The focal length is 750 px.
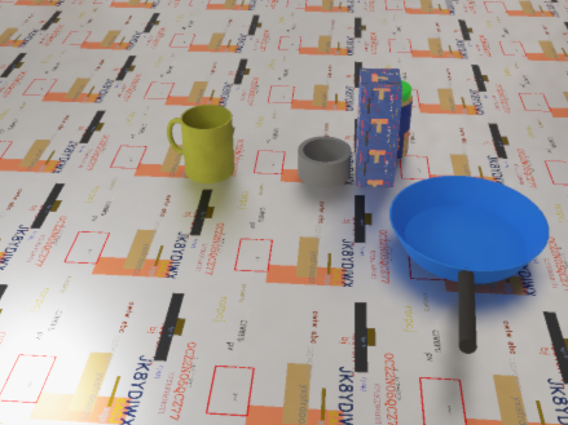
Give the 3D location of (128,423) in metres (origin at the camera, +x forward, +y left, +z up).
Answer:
(0.919, 0.186, -0.252)

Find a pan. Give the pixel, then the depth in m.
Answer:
(469, 235), 1.194 m

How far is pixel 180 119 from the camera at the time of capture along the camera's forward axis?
1284 mm

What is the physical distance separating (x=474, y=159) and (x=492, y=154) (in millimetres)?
41

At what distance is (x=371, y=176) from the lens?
1.296m

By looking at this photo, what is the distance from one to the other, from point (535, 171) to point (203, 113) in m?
0.599

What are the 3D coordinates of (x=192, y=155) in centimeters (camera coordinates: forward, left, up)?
(129.5, 15.8, 9.8)

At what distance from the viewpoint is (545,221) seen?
3.789 ft

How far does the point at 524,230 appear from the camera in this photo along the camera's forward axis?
1192 millimetres

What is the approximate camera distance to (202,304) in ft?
3.544

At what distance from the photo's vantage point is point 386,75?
1229 mm

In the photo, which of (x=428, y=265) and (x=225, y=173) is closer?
(x=428, y=265)

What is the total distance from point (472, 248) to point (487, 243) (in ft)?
0.090

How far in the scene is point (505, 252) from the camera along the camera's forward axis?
3.807 feet

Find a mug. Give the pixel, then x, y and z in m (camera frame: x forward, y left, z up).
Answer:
(206, 145), at (1.273, 0.132, 0.114)

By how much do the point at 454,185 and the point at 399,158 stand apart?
5.70 inches

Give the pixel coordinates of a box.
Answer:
[378, 127]

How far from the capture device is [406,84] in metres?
1.324
